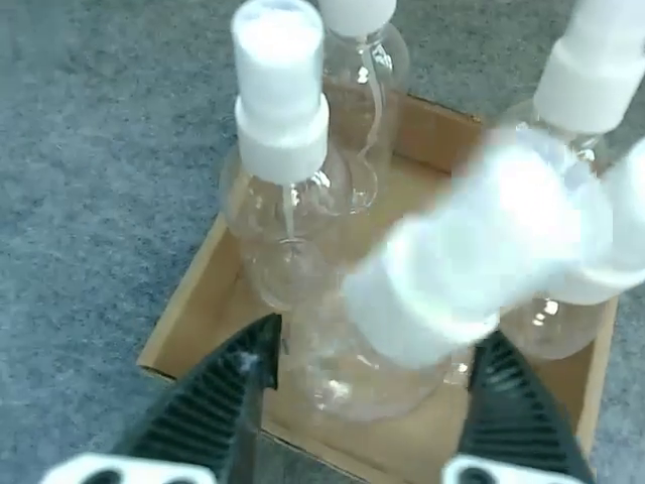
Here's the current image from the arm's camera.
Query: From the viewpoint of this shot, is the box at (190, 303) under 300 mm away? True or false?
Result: true
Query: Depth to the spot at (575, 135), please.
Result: 123 mm
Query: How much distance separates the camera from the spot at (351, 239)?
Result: 224 mm
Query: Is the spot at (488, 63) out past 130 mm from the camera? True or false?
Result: true
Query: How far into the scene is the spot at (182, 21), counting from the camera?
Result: 283 mm
